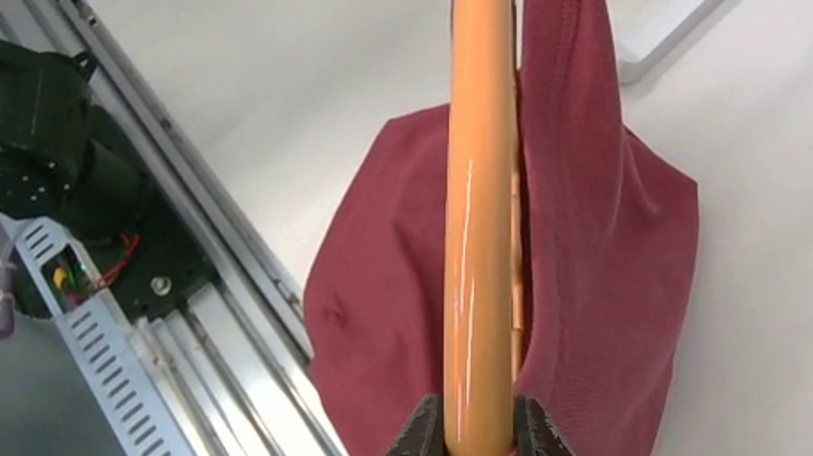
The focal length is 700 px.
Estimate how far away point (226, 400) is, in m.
0.460
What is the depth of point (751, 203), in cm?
43.7
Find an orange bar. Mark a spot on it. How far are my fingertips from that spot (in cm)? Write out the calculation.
Where the fingertips would meet: pixel (484, 407), depth ≈ 14.9 cm
Orange bar: pixel (480, 320), depth ≈ 11.8 cm
Forward = object depth - fingertip depth = 11.8 - 14.9 = -3.1 cm
Right of the fingertips ≈ 0.0 cm
Down from the fingertips ≈ -1.9 cm
Total distance = √(forward² + right² + down²) = √((-3.1)² + 0.0² + (-1.9)²) = 3.6 cm
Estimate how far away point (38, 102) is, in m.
0.400
